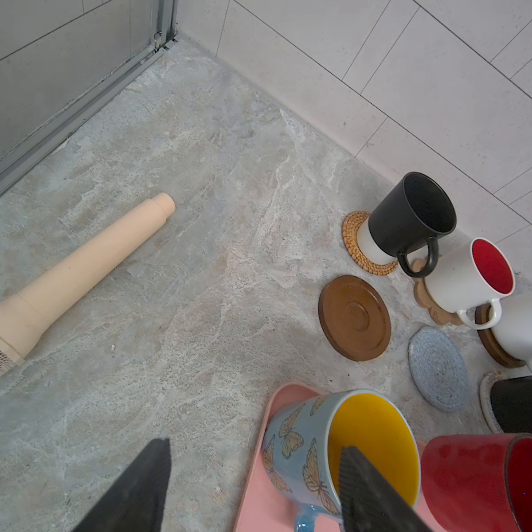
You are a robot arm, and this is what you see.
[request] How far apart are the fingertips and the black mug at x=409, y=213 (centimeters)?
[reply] Around 35.7 cm, I'd say.
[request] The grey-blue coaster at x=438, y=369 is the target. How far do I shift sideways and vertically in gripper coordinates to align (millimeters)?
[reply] Move the gripper 266 mm to the right and 205 mm down.
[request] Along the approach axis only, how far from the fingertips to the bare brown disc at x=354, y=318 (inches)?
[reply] 10.8 in more.
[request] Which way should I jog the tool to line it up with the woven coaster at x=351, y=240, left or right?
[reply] right
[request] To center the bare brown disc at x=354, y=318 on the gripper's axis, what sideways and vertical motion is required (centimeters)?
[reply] To line the gripper up with the bare brown disc at x=354, y=318 in its own frame, it should move 13.8 cm to the right and 13.2 cm down.
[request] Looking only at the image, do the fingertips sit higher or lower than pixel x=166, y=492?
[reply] In the image, the fingertips appear higher than pixel x=166, y=492.
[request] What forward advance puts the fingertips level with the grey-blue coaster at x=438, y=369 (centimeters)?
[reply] 26.3 cm ahead.
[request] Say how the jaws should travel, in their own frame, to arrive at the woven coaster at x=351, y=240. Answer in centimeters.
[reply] The fingertips will meet the woven coaster at x=351, y=240 after a gripper-frame move of 15.4 cm to the right, 6.3 cm down and 37.2 cm forward.
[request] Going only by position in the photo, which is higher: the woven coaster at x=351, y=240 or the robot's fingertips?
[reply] The woven coaster at x=351, y=240 is higher in the photo.
